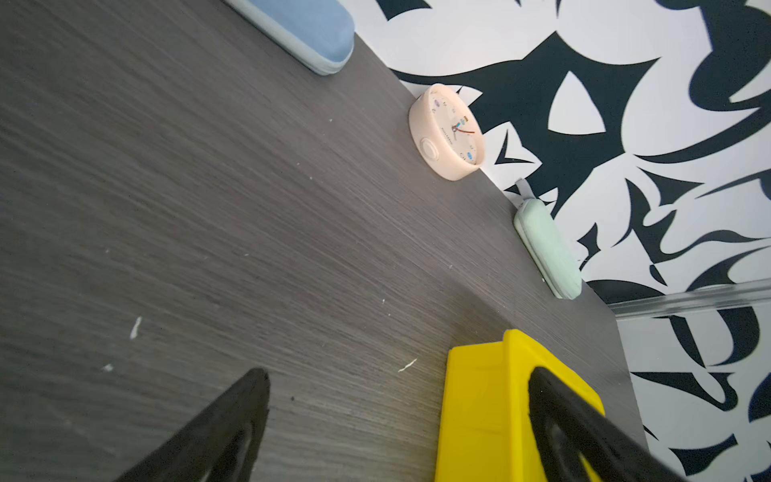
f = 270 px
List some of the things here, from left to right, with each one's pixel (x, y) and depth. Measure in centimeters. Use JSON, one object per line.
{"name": "blue case", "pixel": [319, 34], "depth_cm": 24.8}
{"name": "pink alarm clock", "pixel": [445, 132], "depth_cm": 37.2}
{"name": "yellow plastic box", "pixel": [486, 434], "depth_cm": 20.2}
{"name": "light green case", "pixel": [535, 226], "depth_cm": 46.8}

